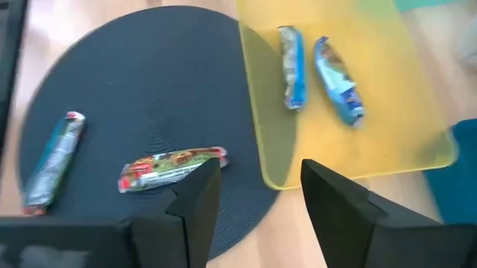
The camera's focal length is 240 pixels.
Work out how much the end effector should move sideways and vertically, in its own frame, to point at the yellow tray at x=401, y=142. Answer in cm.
Right: 18.8 centimeters and down: 5.8 centimeters.
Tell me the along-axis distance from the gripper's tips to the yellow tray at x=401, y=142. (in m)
0.176 meters.
